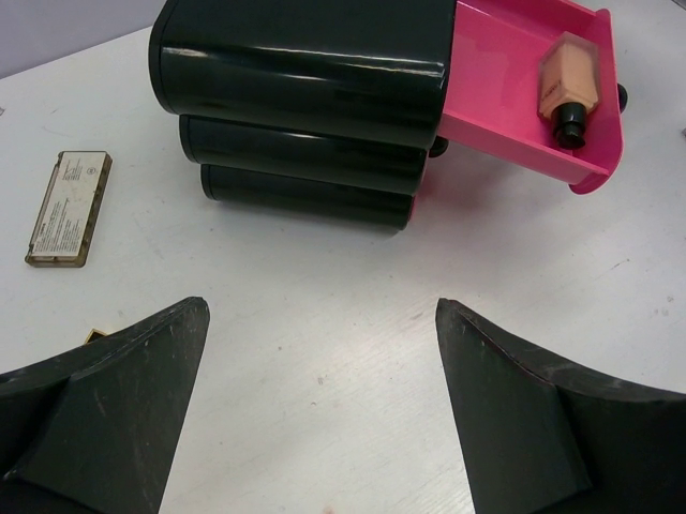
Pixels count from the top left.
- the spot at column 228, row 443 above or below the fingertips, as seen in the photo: below
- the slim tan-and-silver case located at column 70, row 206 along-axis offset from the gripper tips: 22 cm
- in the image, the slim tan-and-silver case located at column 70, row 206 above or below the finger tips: above
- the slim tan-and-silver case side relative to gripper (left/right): left
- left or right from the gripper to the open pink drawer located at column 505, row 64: right
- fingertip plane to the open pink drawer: 27 cm
